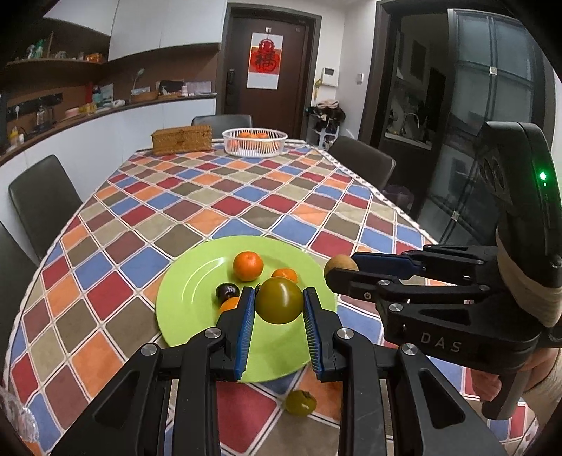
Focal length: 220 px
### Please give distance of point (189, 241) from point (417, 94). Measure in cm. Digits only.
323.9

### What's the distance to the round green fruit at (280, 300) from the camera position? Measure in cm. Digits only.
10.9

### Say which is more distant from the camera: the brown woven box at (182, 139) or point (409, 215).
point (409, 215)

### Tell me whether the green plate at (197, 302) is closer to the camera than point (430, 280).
yes

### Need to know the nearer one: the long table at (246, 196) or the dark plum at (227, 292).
dark plum

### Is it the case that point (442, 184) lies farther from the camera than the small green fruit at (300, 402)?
yes

